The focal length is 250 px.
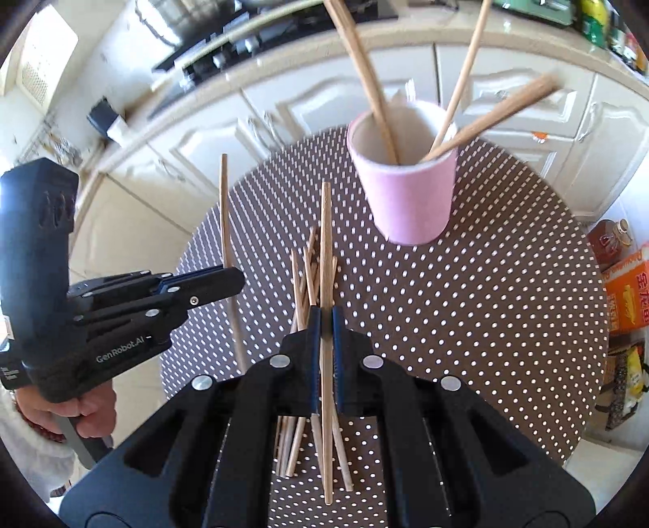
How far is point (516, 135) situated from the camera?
0.405 m

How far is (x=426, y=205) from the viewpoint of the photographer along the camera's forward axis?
0.174m

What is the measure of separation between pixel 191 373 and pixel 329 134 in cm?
37.0

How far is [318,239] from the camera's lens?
26.6 centimetres

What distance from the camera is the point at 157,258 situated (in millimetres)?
1066

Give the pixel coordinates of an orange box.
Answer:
(627, 297)

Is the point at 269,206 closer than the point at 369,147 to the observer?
No

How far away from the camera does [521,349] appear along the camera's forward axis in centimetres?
15.2

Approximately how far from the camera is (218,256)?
1.012 ft

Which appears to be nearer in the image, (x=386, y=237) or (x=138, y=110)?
(x=386, y=237)

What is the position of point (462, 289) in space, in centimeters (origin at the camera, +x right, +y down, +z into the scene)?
(11.9, 3.4, 19.4)

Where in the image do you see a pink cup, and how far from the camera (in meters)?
[406,179], 0.150 meters

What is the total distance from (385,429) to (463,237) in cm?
20.6

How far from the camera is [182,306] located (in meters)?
0.123

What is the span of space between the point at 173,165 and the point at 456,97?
841 millimetres

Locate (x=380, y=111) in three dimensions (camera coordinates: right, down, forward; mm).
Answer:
(40, -102, 161)

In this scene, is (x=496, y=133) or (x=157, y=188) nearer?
(x=496, y=133)

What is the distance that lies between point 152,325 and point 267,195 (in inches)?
9.76

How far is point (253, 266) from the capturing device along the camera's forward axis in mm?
282

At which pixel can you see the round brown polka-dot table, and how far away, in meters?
(467, 305), 0.187 meters
